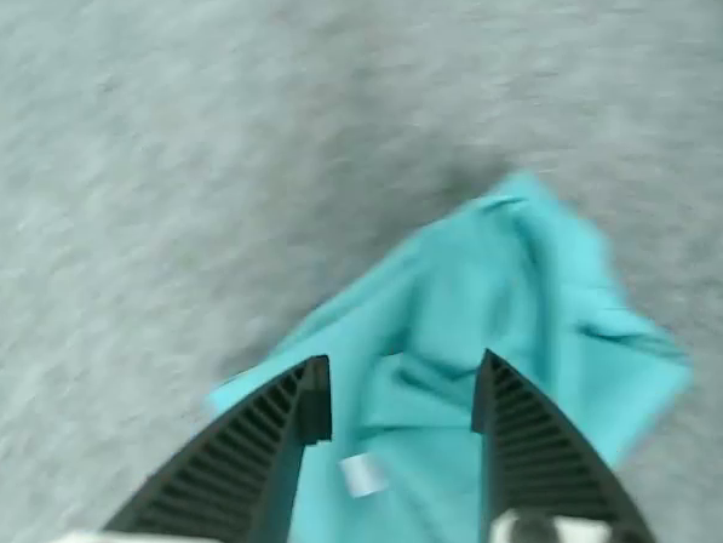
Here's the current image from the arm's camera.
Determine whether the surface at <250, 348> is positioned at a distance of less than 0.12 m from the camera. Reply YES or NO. NO.
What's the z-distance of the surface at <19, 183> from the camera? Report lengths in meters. 0.271 m.
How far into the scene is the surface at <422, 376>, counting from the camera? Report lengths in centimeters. 21.6 cm.
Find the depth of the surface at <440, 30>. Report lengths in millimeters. 254 mm.
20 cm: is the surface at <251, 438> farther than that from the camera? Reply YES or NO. NO.
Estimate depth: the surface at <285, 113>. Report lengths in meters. 0.258 m.
